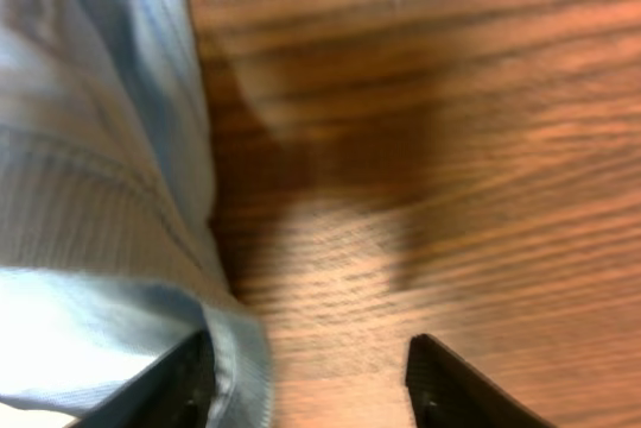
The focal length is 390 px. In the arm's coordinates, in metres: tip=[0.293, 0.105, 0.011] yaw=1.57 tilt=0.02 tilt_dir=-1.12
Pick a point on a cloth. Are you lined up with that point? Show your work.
Cloth: pixel (74, 190)
Spot straight below the gripper: (311, 301)
Gap right in the image ≈ -0.052 m
Gap up in the image ≈ 0.040 m
Image right, in the arm's axes = (cos(yaw), sin(yaw)) = (cos(1.57), sin(1.57)) = (0.001, 1.000)
Image up, in the arm's axes = (-sin(yaw), cos(yaw)) = (-1.000, 0.001)
Move = gap right * image right + gap up * image up = -0.052 * (0.001, 1.000) + 0.040 * (-1.000, 0.001) = (-0.040, -0.052) m
Target = tip + move = (0.293, 0.105) + (-0.040, -0.052) = (0.253, 0.053) m
Length of the move = sqrt((-0.040)^2 + (-0.052)^2) = 0.066 m
Lined up (within 0.02 m)? 0.066 >= 0.02, so no
